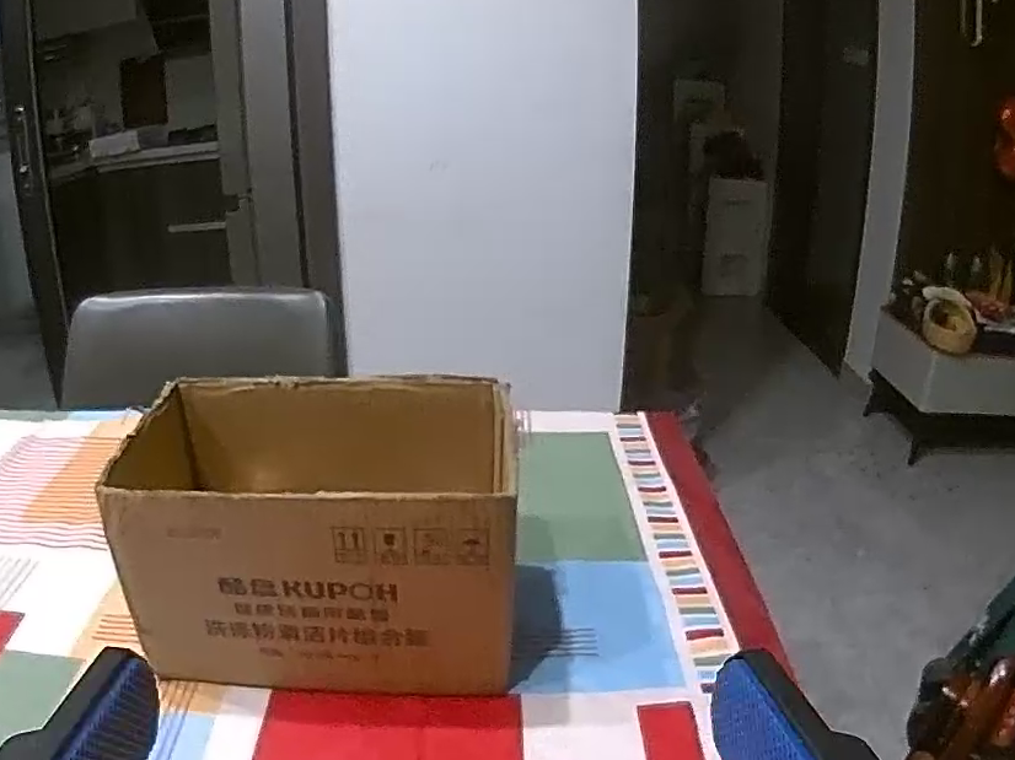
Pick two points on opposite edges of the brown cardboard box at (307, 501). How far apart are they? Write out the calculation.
Physical size ~ 20.5 cm
Opposite edges: (307, 380), (307, 686)
Size in the image = 686 - 380 = 306 px
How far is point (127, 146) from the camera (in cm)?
317.1
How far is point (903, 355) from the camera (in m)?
2.082
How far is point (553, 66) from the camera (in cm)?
131.6
